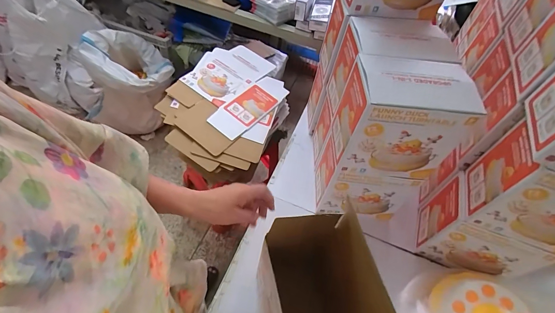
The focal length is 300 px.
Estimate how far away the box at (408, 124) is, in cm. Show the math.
Opposite edges: (335, 115), (485, 115)
Physical span ~ 29.0 cm
Span in pixels = 485 - 335 = 150 px
Distance from the camera = focal length * physical span / span in pixels = 300 * 29.0 / 150 = 58.0 cm
